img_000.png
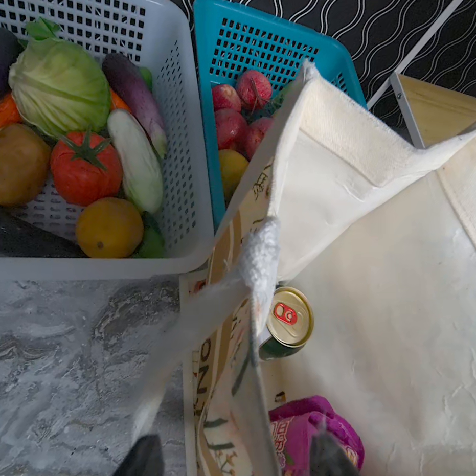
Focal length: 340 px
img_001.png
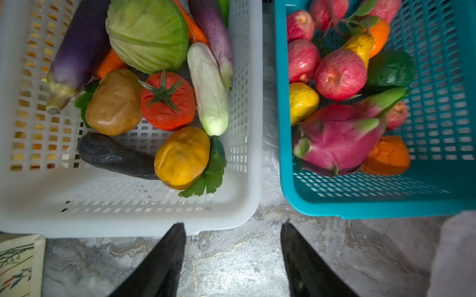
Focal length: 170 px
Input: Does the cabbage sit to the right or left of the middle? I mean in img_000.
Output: Left.
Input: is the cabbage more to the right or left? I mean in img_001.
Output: Left.
